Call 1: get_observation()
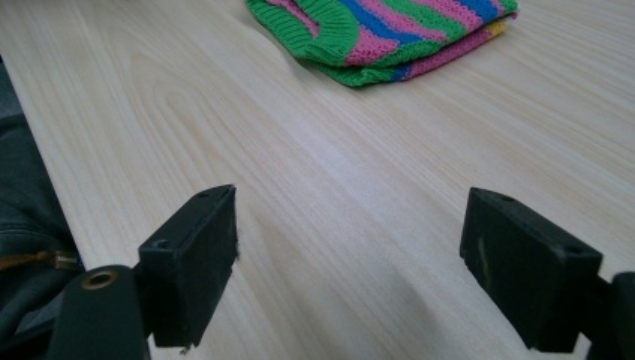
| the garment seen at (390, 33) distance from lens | 18.9 centimeters |
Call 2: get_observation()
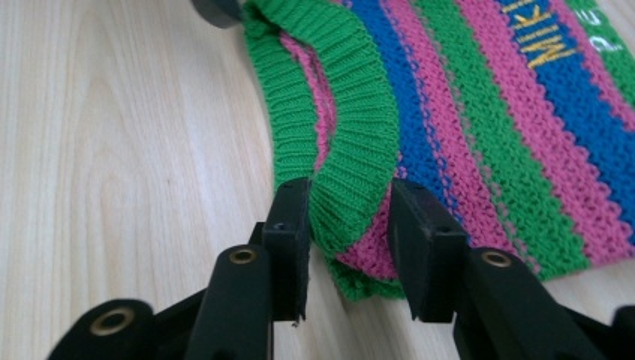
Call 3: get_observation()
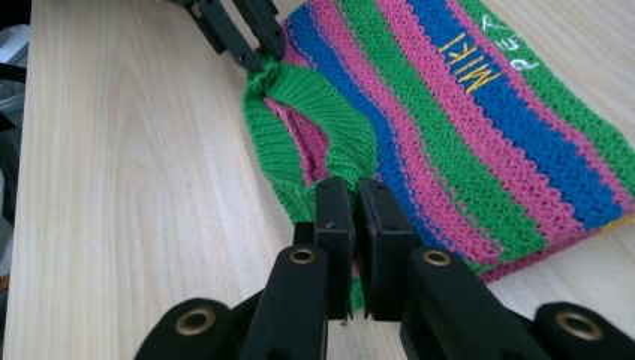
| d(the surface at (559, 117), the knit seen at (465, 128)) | 2.8 centimeters |
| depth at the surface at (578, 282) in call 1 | 6.1 centimeters |
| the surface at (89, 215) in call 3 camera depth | 16.5 centimeters |
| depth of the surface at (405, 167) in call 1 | 15.4 centimeters |
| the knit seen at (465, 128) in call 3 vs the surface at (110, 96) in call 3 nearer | The knit seen at (465, 128) in call 3 |
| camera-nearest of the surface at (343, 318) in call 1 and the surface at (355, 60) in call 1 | The surface at (343, 318) in call 1 |
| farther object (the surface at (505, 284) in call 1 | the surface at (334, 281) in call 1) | The surface at (334, 281) in call 1 |
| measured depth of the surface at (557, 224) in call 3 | 9.2 centimeters |
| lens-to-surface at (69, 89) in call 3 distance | 21.0 centimeters |
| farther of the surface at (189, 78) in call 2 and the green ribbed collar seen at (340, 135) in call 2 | The surface at (189, 78) in call 2 |
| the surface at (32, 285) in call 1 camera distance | 22.4 centimeters |
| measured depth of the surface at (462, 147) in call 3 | 11.5 centimeters |
